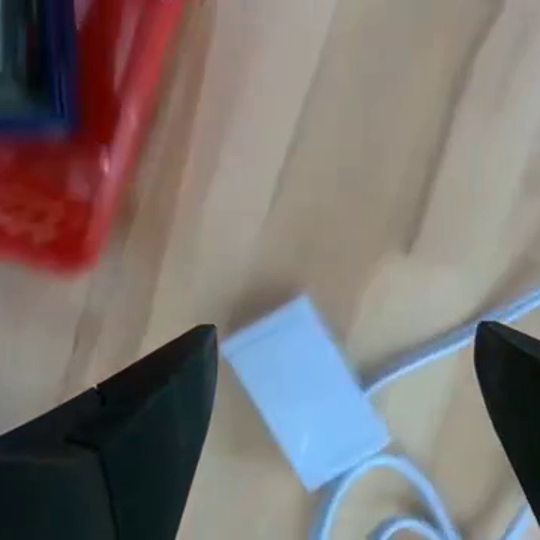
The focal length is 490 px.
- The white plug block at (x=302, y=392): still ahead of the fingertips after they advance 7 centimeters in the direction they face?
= No
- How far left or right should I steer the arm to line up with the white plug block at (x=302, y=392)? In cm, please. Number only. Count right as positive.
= -1.4
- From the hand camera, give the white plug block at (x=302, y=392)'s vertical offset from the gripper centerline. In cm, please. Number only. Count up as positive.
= -5.0
